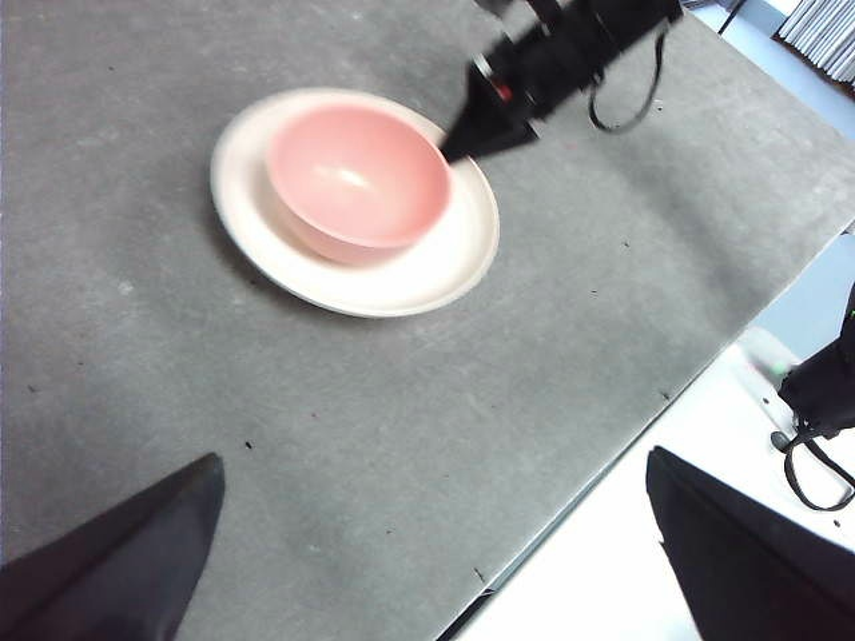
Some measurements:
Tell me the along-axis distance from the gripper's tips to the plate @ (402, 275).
0.338 metres
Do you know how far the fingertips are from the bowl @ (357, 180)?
0.395 metres
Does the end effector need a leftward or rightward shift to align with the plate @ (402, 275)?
Left
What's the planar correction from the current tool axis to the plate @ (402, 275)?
Left by 0.028 metres and down by 0.058 metres
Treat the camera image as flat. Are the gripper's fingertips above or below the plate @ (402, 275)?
Below
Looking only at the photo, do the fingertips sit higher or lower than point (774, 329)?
Lower
